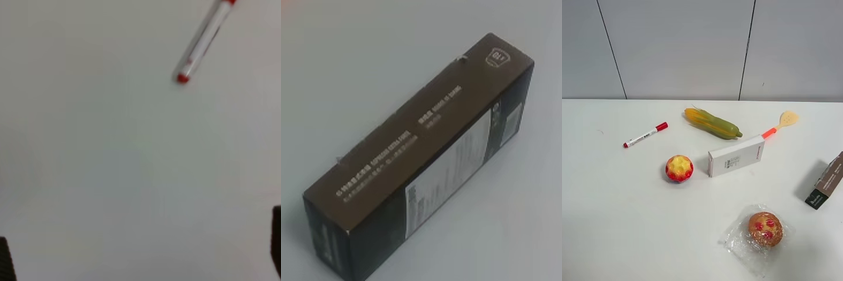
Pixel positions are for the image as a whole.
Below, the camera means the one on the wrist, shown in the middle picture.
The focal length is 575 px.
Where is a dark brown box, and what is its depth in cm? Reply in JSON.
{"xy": [418, 157], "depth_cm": 34.1}
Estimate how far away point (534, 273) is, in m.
0.37
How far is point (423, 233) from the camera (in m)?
0.39
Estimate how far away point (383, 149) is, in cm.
34.5
